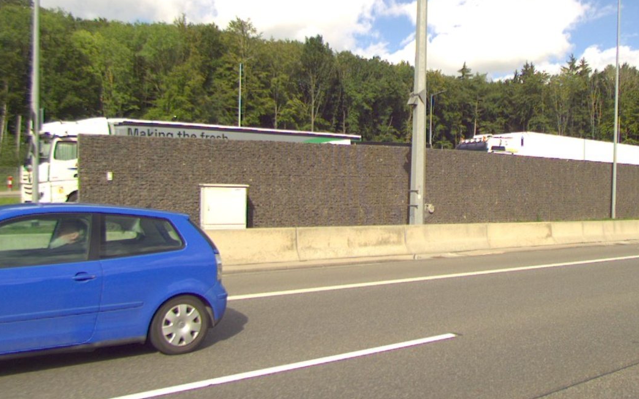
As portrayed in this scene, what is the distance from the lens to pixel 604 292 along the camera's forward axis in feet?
31.7

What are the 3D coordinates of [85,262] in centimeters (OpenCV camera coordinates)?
(-205, 53, 562)

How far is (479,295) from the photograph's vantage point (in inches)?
371

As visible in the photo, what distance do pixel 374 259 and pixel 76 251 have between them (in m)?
9.02

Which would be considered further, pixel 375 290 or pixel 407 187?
pixel 407 187

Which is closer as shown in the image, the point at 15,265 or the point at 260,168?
the point at 15,265

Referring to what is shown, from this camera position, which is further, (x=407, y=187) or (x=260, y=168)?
(x=407, y=187)

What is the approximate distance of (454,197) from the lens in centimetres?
2315

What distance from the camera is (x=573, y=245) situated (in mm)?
19796

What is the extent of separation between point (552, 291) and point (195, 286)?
6391mm

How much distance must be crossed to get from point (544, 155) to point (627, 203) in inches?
299

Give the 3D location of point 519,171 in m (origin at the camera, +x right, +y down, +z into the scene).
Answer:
(8.56, -1.17, 25.31)

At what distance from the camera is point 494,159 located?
24.4m

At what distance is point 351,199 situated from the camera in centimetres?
2045

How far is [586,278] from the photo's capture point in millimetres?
11488

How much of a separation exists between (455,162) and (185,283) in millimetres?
18379

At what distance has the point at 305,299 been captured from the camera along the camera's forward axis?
9104 mm

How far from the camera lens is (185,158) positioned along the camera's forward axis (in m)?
18.2

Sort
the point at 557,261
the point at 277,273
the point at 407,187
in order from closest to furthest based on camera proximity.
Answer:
the point at 277,273 → the point at 557,261 → the point at 407,187

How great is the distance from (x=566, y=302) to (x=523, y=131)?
23982mm

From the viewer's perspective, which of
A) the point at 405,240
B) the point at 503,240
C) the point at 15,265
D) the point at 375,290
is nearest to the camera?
the point at 15,265

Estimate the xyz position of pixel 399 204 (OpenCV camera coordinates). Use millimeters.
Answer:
(2897, 161, 21516)

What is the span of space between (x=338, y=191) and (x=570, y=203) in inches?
528
